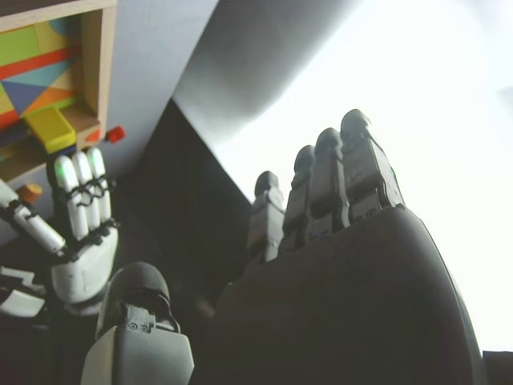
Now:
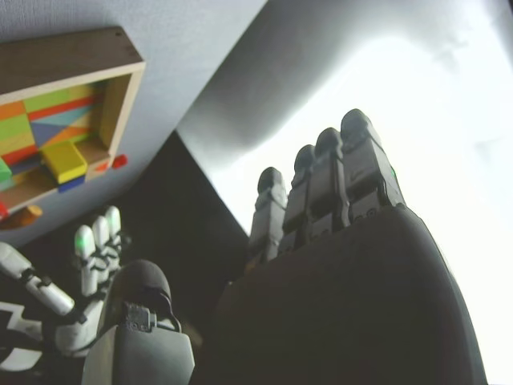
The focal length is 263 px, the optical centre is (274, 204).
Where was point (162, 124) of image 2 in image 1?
[156, 90]
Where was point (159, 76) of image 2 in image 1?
[143, 26]
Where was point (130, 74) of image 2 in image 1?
[100, 11]
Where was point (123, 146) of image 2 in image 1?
[116, 114]
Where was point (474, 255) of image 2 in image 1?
[496, 217]
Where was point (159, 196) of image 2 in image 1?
[164, 172]
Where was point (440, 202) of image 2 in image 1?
[461, 161]
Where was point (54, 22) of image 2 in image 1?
out of view
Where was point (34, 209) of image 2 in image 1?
[34, 188]
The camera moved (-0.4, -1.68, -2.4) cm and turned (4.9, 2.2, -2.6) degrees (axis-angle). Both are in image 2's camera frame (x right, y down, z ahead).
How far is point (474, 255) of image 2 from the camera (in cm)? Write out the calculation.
Match in image 1: (496, 217)
Lens distortion: small
With the camera's turn undone = (496, 217) rotated by (-4.9, -2.2, 2.6) degrees = (480, 249)
Shift in x = 480 - 474 = 6 px, too small to triangulate
Depth by eye ≈ 50.8 cm
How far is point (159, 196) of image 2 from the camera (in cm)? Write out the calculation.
Match in image 1: (164, 172)
Lens distortion: small
With the camera's turn undone = (164, 172) rotated by (-4.9, -2.2, 2.6) degrees = (154, 189)
Shift in y = 189 - 196 = -7 px, too small to triangulate
Depth by eye ≈ 78.7 cm
